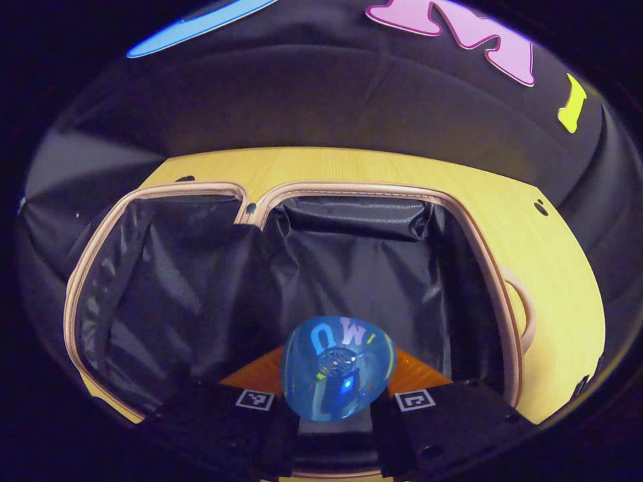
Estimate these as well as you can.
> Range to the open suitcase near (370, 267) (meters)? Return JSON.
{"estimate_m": 0.227}
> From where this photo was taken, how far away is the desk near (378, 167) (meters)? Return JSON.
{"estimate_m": 0.387}
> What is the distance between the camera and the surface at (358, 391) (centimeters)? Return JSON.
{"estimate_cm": 6.7}
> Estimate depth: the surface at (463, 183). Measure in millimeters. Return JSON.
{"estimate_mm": 381}
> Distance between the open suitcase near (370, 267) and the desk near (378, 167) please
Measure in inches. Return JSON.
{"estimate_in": 10.2}
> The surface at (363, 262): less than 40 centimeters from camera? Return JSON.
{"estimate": true}
